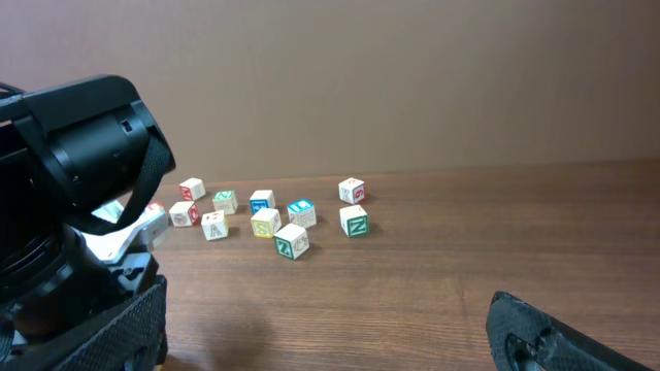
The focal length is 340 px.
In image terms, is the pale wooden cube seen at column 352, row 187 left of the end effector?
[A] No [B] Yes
A
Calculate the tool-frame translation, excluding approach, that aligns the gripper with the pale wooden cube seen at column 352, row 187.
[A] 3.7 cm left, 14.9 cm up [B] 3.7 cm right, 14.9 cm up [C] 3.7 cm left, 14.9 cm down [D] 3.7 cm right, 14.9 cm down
D
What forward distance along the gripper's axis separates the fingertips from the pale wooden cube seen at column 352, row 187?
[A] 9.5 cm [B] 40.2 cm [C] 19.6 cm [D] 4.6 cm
B
